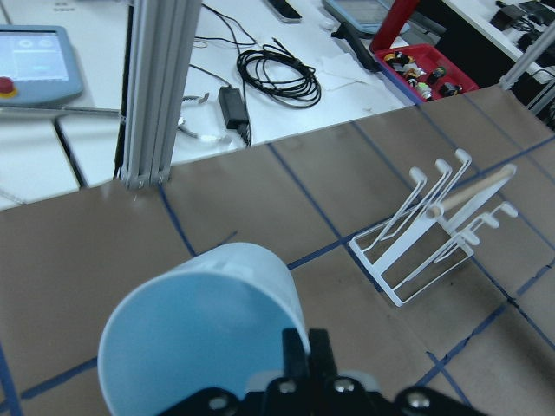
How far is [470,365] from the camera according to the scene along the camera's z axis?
615mm

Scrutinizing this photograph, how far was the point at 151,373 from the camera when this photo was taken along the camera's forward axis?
169mm

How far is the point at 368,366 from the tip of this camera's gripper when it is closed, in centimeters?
44.3

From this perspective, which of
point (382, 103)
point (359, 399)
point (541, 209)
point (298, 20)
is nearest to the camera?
point (359, 399)

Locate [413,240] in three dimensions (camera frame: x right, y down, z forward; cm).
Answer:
(19.1, 4.4, 57.7)

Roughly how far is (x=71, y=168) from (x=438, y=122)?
0.844 meters

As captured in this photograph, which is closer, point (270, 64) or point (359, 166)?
point (359, 166)

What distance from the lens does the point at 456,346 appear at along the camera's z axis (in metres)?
0.628

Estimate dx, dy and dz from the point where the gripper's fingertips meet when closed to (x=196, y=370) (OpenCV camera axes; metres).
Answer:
(-0.052, 0.018, 0.029)

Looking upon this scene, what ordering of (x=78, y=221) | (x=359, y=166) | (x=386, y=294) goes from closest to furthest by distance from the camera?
(x=78, y=221) → (x=386, y=294) → (x=359, y=166)

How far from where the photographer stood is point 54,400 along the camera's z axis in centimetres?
41.6

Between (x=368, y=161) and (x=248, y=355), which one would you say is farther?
(x=368, y=161)

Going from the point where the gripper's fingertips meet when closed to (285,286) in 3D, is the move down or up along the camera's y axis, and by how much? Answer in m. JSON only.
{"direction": "up", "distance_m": 0.024}

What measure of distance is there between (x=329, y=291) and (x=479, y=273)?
0.323 metres

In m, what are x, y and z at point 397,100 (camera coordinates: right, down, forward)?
(0.344, -0.320, 1.174)

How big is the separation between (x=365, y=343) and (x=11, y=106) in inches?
27.07

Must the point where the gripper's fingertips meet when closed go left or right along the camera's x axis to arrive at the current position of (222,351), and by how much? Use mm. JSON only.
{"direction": "left", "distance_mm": 42}

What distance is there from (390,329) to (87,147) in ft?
1.953

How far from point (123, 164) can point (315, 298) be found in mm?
338

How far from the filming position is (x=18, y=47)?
30.09 inches

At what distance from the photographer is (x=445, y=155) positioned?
945 mm

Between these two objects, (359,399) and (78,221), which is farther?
(78,221)

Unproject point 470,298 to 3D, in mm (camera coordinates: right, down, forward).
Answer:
(332, 155, 699)

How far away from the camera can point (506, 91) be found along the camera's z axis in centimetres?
127.7

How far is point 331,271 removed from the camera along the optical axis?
0.636 meters

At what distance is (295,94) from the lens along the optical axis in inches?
39.68

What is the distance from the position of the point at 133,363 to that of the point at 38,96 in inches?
27.74
